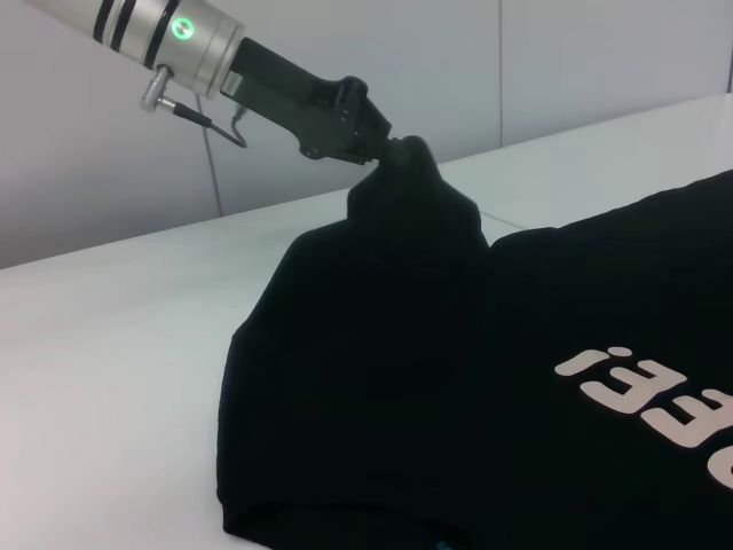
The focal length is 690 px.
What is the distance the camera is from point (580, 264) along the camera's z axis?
54.2 cm

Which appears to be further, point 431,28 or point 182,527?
point 431,28

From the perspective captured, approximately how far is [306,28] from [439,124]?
0.690 feet

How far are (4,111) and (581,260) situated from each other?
56.5 centimetres

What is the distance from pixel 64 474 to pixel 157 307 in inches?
7.81

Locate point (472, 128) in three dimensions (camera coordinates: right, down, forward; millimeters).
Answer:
(130, -194, 915)

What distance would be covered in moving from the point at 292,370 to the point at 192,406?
6.2cm

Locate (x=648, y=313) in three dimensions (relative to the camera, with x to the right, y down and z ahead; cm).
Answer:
(18.3, 2.4, 46.4)

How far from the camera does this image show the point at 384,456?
0.352 m

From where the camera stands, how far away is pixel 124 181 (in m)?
0.760

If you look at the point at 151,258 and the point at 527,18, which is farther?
the point at 527,18

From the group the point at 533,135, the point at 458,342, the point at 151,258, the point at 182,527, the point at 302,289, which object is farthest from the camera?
the point at 533,135

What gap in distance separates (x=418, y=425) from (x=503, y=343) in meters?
0.099

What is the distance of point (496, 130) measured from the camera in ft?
3.053

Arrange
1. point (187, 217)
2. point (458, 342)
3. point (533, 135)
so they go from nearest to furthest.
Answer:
point (458, 342)
point (187, 217)
point (533, 135)

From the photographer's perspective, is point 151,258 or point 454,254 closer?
point 454,254

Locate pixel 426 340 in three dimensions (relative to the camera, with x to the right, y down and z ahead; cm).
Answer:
(3.5, 4.2, 45.4)

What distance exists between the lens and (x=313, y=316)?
1.612 ft

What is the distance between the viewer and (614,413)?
369 millimetres

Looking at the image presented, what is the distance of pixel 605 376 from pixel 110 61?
0.582 meters

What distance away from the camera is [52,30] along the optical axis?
27.05 inches

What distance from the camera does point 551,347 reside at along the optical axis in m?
0.435

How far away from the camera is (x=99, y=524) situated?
332 millimetres
